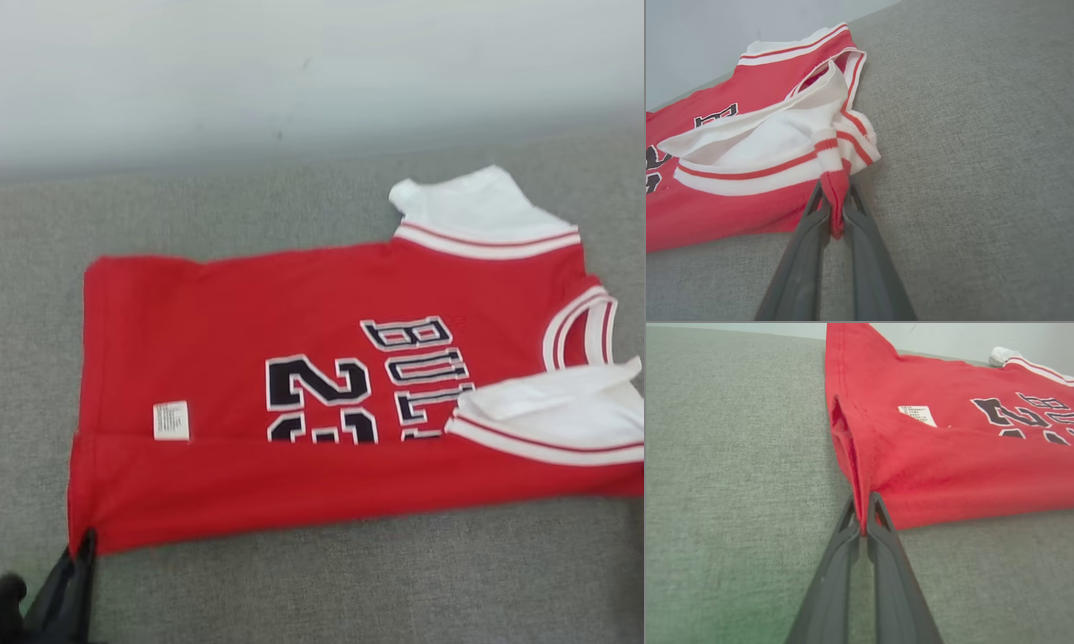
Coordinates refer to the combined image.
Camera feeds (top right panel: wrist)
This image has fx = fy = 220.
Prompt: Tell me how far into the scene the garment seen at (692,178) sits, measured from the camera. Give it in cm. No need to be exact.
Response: About 15 centimeters.

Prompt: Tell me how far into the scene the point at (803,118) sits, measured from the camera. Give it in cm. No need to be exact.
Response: About 13 centimeters.

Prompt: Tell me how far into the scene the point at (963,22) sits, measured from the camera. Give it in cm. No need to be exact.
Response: About 23 centimeters.

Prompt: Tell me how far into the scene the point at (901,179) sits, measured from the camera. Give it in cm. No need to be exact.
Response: About 14 centimeters.

